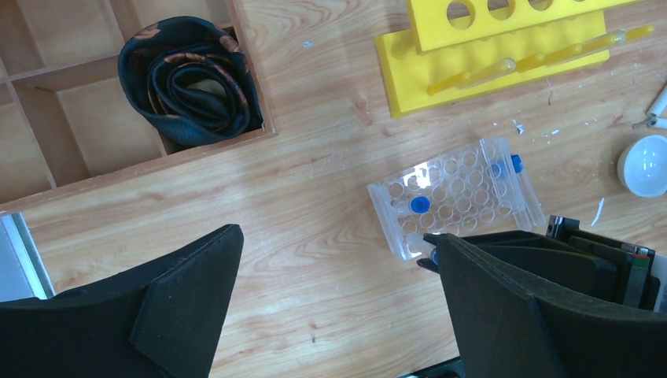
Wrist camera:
Tapping the yellow stand near (434,78) on its right edge sends it which way, toward the centre or away from the centre of the image?
a: toward the centre
b: away from the centre
a: toward the centre
For a narrow frame that holds only half the photo, right or left, which half should go in so the yellow stand near (434,78) is excluded?
a: right
b: left
b: left
